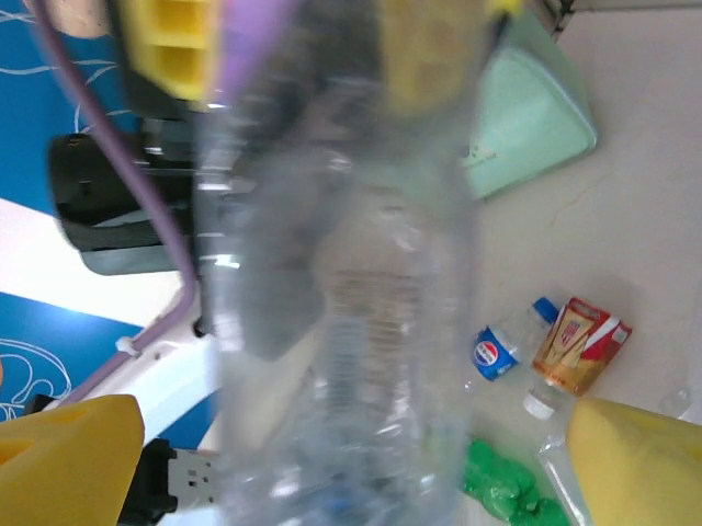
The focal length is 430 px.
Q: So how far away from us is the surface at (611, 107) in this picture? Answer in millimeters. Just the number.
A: 548
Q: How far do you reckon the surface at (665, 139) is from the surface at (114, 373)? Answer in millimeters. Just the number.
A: 591
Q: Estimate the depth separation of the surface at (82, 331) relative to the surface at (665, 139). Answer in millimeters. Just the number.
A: 143
